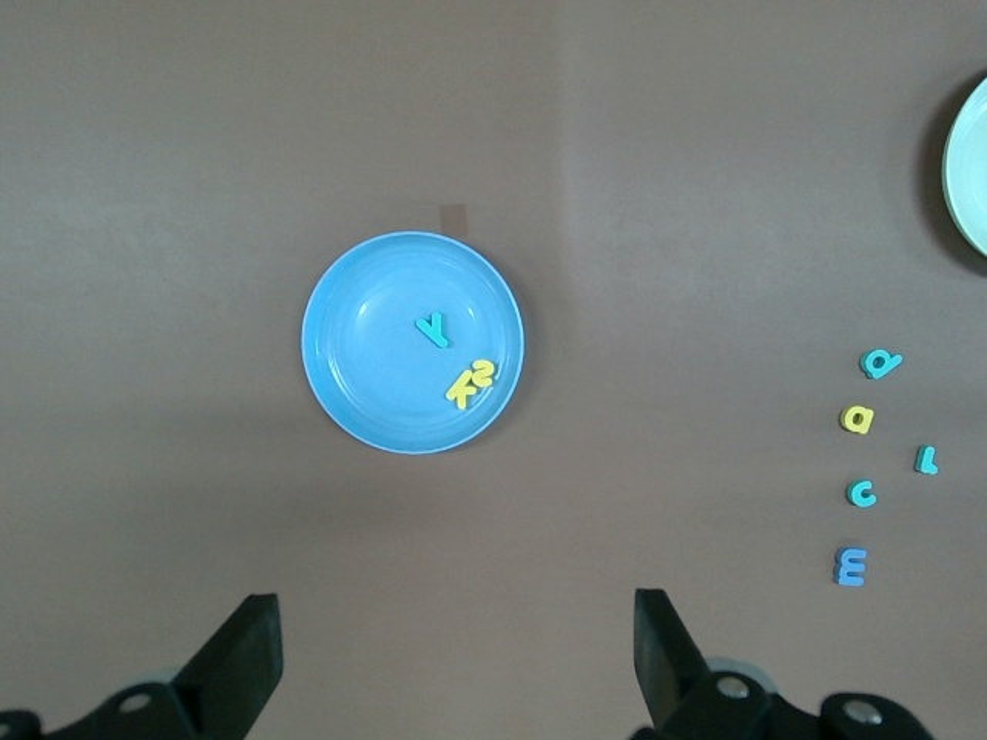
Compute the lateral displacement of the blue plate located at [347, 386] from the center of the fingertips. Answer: 5.1 inches to the left
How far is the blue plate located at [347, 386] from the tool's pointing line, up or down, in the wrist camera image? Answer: 0.8 inches up
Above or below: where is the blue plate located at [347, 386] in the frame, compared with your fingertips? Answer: above
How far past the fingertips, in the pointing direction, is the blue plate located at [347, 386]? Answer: 15.4 inches
